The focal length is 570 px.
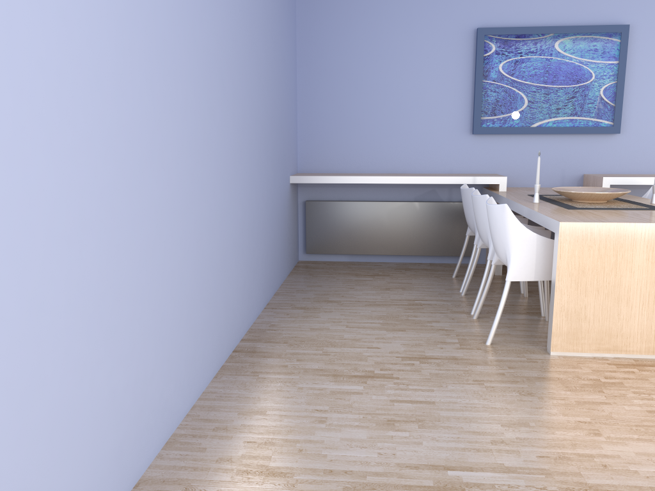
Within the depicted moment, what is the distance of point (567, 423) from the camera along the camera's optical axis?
2293mm

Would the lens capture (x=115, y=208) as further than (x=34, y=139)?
Yes

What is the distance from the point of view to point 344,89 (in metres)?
5.16

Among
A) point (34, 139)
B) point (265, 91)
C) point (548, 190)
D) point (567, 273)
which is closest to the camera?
point (34, 139)

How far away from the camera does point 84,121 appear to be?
153 centimetres

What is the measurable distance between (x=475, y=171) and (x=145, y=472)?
405 centimetres

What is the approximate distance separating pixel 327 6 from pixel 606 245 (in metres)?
3.35

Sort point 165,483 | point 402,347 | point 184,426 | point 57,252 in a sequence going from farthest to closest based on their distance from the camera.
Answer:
point 402,347 → point 184,426 → point 165,483 → point 57,252

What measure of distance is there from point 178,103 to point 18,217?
42.7 inches

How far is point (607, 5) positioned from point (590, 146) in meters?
1.18

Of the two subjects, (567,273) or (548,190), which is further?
(548,190)

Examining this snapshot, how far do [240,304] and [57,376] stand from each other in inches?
72.5

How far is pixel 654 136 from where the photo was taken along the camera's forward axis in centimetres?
497

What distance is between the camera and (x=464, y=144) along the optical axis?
16.9ft

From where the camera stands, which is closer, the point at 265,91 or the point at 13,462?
the point at 13,462

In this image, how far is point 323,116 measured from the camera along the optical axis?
522cm

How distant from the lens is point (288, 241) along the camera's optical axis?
191 inches

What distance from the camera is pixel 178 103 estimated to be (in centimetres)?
222

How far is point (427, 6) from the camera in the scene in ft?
16.3

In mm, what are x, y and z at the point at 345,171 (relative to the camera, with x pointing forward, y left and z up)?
(5293, -164, 689)

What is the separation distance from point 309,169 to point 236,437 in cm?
346

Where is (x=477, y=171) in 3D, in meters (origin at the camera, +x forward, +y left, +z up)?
(5.17, -1.37, 0.68)

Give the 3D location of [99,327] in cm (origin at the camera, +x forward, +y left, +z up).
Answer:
(163, 66, -24)
